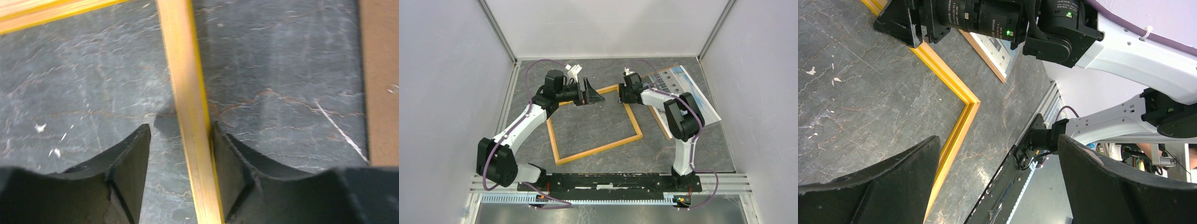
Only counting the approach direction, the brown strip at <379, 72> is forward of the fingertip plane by 10 mm.
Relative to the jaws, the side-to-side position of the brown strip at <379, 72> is 112 mm right.
